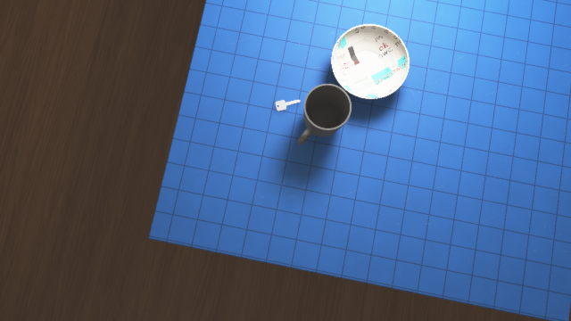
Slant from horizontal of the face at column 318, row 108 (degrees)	1
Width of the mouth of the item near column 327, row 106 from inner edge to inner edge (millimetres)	80
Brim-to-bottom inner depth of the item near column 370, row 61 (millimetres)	41
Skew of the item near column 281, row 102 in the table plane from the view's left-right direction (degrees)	14
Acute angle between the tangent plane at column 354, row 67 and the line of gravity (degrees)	90
